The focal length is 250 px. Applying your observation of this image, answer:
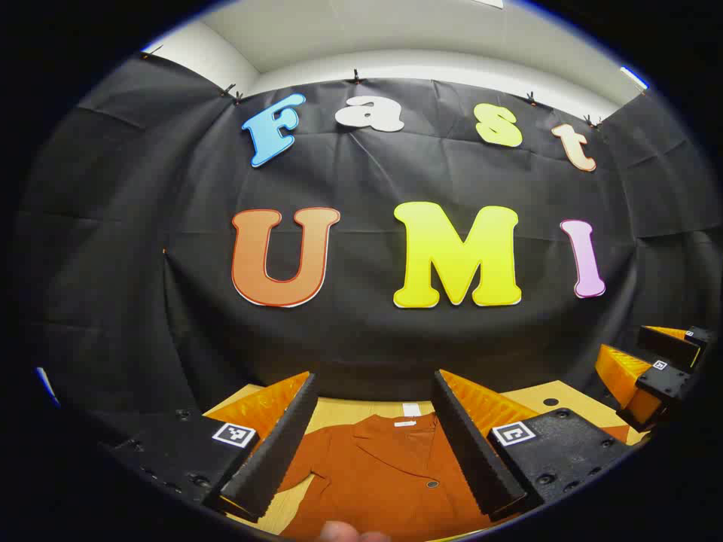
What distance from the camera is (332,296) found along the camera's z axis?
57.8 cm

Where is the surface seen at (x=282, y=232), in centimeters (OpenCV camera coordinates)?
(-21.1, -11.4, 60.6)

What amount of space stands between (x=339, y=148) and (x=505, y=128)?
1.913 feet

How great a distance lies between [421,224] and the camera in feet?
1.86

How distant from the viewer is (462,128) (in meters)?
0.60

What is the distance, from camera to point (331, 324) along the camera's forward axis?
0.57 m

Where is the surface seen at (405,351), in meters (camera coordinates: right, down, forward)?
(0.107, 0.225, 0.558)

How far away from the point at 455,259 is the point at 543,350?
0.42 m

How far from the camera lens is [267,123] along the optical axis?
63.8 centimetres

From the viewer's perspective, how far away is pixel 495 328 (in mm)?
532

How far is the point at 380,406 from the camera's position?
0.56 meters

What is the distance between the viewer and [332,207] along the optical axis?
1.980ft

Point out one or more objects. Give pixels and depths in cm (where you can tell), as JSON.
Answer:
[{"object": "dark button", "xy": [432, 483]}, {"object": "wooden table", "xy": [361, 409], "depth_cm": 54.4}]

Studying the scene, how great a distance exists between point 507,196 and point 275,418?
0.73 m

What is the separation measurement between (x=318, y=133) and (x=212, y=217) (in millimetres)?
432
